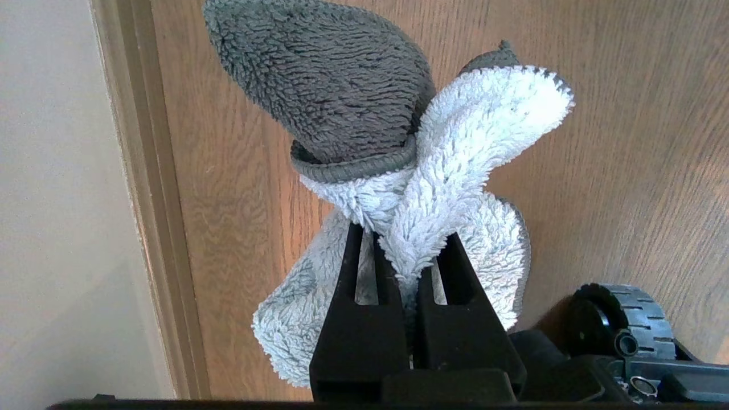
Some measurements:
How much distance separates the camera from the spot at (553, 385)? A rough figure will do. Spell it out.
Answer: Thirty-seven centimetres.
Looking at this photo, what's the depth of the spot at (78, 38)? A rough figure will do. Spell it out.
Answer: Thirty-four centimetres.
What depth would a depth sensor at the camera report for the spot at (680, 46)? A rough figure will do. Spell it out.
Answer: Forty-one centimetres.
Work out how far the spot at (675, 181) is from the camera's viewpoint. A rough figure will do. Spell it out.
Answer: Forty-seven centimetres.
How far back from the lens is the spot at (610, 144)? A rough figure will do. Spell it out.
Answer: Forty-six centimetres.
